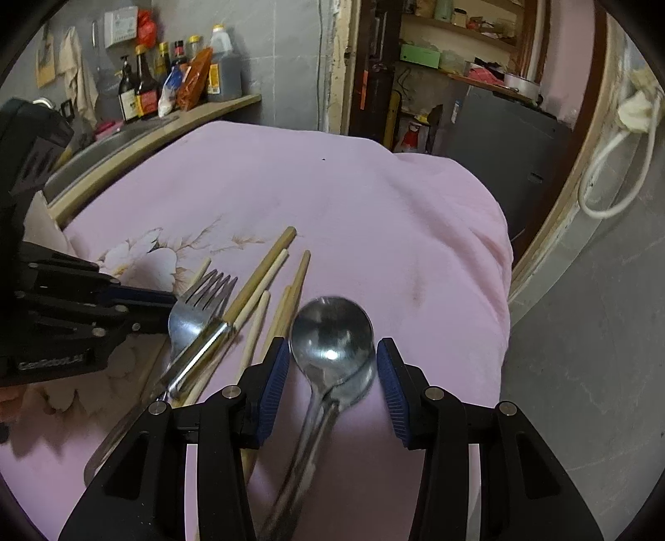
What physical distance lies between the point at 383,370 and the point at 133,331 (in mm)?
135

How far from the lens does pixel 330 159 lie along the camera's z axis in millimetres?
267

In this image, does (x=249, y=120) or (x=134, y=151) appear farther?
(x=249, y=120)

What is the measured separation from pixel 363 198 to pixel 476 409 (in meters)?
0.19

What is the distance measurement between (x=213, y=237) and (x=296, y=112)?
1.977 ft

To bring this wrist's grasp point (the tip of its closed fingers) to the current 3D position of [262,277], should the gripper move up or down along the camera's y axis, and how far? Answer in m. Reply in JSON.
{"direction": "up", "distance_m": 0.037}

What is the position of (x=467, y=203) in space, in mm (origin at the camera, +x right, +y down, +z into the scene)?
(132, -72, 213)

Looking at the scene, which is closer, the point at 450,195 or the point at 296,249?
the point at 296,249

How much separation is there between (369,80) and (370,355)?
1279 mm

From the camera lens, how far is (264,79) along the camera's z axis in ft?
1.79

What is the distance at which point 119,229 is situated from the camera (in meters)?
0.19

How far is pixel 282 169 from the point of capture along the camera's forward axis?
251mm

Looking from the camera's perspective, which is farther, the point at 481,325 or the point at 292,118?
the point at 292,118

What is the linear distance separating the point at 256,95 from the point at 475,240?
0.72 metres

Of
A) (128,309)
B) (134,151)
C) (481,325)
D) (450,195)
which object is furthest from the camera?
(134,151)

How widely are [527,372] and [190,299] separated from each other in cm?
95.9

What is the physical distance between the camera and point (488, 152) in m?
0.76

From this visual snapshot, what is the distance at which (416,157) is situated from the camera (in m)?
0.27

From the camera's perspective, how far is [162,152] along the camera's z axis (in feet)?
0.99

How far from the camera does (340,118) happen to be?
1.961ft

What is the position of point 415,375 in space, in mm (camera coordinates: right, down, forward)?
(32, 37, 87)

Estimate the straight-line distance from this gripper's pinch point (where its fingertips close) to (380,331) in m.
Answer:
0.03

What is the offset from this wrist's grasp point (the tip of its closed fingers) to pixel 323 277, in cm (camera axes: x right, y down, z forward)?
(-0.5, -3.7, 3.8)

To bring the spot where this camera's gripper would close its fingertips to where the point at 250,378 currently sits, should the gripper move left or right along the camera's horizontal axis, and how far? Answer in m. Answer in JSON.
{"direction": "left", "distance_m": 0.030}

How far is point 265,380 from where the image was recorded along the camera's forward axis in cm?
8.5

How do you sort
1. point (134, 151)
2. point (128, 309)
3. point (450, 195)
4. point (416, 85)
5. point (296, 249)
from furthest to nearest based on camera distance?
point (416, 85)
point (134, 151)
point (450, 195)
point (296, 249)
point (128, 309)

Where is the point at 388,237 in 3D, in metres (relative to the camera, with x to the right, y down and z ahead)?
(0.045, -0.031, 0.191)
